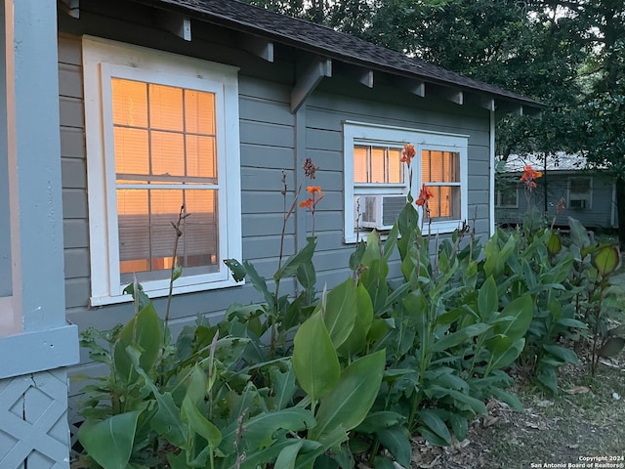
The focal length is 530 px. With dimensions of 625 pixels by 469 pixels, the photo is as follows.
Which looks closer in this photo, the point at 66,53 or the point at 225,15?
the point at 66,53

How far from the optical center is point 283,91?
4.32 meters

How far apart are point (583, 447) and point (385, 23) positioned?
38.1 feet

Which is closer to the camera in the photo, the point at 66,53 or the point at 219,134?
the point at 66,53

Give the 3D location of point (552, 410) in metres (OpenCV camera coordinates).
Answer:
(1.65, 1.21, 3.63)

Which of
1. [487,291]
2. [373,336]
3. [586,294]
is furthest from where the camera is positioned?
[586,294]

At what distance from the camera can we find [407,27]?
12.9 metres

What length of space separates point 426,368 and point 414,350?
0.23 meters

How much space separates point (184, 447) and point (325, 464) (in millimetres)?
919

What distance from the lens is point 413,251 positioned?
323 centimetres

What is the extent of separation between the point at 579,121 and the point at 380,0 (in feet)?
19.1

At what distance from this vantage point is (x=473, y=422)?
133 inches

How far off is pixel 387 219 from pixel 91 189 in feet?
9.54

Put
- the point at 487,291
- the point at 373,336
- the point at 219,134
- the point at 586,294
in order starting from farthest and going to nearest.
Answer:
1. the point at 586,294
2. the point at 219,134
3. the point at 487,291
4. the point at 373,336

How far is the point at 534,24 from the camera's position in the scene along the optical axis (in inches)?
514

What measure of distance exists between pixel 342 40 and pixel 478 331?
13.0 feet

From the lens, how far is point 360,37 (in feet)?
44.4

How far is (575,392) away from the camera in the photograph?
3.97 m

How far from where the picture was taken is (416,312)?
109 inches

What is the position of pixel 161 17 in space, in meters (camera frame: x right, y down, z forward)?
(-0.97, -1.40, 3.39)

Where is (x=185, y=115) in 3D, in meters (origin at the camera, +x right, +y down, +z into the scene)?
(-0.89, -0.83, 3.68)

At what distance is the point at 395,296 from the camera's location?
9.30ft
